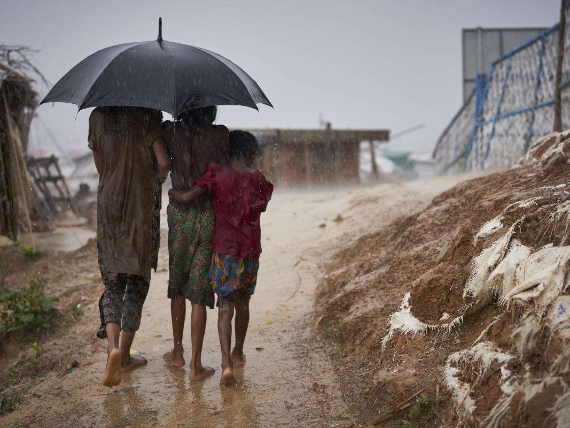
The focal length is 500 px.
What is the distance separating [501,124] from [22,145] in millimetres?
10104

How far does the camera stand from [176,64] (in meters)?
2.96

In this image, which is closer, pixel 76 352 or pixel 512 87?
pixel 76 352

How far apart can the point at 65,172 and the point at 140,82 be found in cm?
2553

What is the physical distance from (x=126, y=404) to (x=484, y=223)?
96.7 inches

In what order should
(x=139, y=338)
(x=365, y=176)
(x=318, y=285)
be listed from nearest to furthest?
(x=139, y=338)
(x=318, y=285)
(x=365, y=176)

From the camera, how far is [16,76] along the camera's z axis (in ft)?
28.3

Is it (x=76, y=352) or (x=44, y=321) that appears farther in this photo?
(x=44, y=321)

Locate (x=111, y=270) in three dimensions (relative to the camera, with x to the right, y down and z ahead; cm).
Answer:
(-108, 35, 310)

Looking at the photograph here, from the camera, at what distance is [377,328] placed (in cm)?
319

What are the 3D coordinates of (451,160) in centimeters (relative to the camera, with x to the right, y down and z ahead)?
(507, -162, 1518)

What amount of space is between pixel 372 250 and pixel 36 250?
591 centimetres

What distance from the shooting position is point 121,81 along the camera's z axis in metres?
2.86

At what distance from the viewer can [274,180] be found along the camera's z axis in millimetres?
15993

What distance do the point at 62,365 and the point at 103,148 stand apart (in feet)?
5.99

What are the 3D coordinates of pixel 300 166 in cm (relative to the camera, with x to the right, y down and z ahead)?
(51, -156, 1626)

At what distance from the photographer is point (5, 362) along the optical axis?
4537 millimetres

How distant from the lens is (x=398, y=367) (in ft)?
8.61

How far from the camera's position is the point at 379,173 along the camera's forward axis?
26543 millimetres

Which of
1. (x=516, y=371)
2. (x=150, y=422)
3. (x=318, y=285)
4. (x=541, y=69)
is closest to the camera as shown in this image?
(x=516, y=371)

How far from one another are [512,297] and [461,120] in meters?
12.2

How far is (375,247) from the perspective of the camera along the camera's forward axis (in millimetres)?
4911
